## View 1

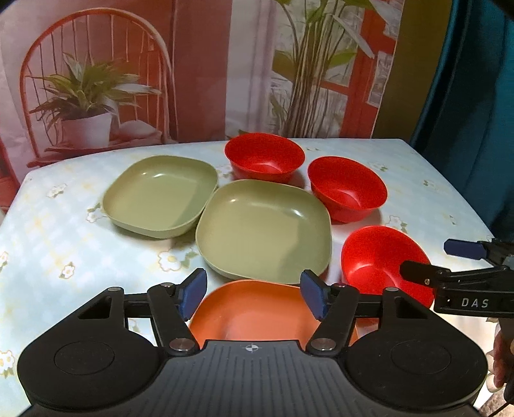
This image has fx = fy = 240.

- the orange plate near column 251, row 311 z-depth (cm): 21.0
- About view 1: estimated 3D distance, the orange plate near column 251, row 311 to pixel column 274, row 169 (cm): 23.1
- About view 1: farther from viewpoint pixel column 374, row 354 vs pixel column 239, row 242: pixel column 239, row 242
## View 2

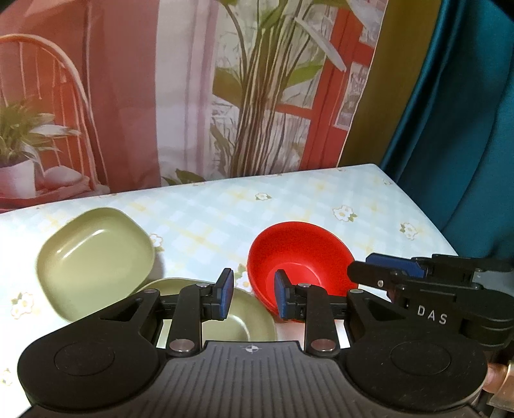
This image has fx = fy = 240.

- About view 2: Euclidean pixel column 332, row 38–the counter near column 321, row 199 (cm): 27.8
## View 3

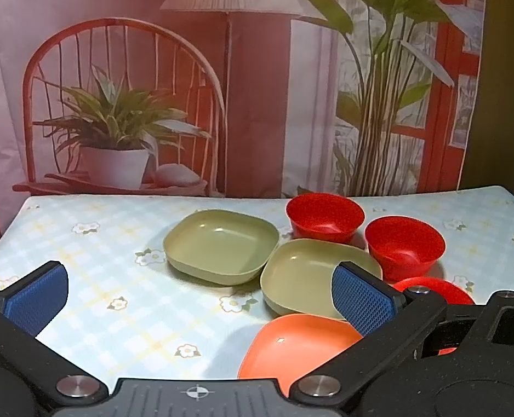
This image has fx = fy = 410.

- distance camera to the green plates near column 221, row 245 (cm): 58.4
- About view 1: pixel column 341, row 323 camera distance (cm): 6.9
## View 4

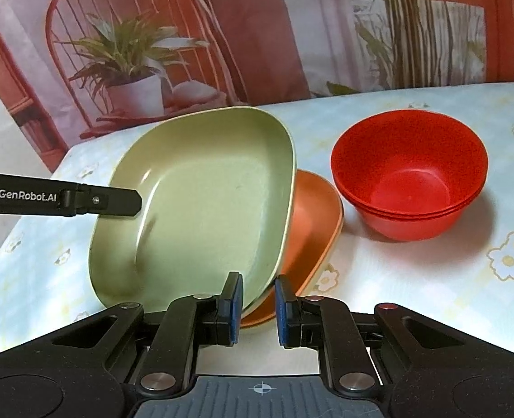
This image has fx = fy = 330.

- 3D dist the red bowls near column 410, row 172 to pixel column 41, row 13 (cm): 72.5
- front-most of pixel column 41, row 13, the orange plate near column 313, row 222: orange plate near column 313, row 222
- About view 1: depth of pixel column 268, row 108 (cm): 48.9
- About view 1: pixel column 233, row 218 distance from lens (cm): 29.8
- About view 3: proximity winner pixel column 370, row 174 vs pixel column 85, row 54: pixel column 85, row 54
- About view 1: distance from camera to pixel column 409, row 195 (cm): 38.9
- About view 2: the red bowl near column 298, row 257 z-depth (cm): 26.9
